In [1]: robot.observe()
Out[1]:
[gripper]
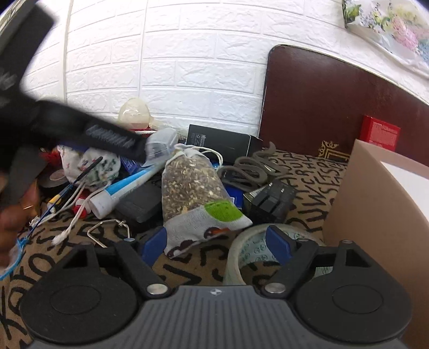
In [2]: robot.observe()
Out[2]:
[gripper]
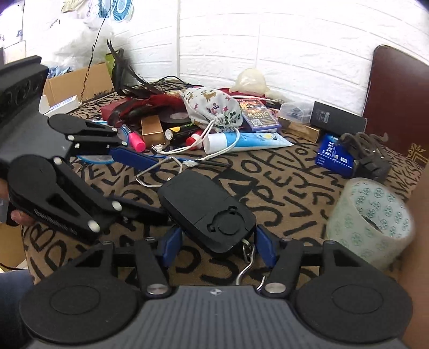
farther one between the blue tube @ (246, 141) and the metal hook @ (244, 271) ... The blue tube.
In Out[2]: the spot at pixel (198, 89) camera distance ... 30.3 cm.
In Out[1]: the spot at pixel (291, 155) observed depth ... 39.1 cm.
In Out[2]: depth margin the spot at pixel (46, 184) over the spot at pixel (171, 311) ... 5.6 cm.
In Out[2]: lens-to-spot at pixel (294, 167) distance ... 24.5 cm.
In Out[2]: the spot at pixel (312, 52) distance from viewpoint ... 37.3 cm.
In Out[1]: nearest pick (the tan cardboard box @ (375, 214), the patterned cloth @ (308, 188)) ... The tan cardboard box.
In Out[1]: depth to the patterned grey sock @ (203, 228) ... 16.7 cm.
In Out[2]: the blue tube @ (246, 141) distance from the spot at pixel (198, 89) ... 12.9 cm.
